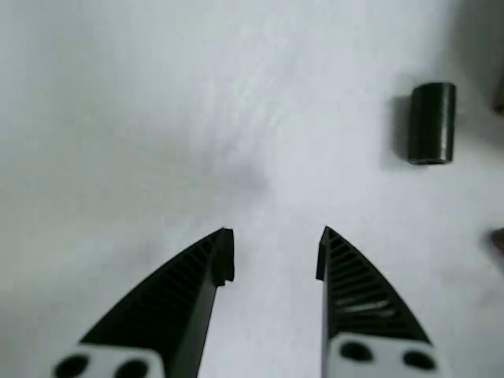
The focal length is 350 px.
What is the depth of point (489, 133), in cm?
18.0
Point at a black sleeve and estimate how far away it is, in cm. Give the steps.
Position in the image: (432, 121)
Endpoints: (429, 164), (433, 82)
Size in the image = √((433 - 429)² + (164 - 82)²) = 82 px
Actual size ≈ 3.7 cm
Depth = focal length × actual size / size in the image = 350 × 3.7 / 82 = 15.8 cm
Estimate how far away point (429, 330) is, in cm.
16.6
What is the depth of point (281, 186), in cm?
16.9
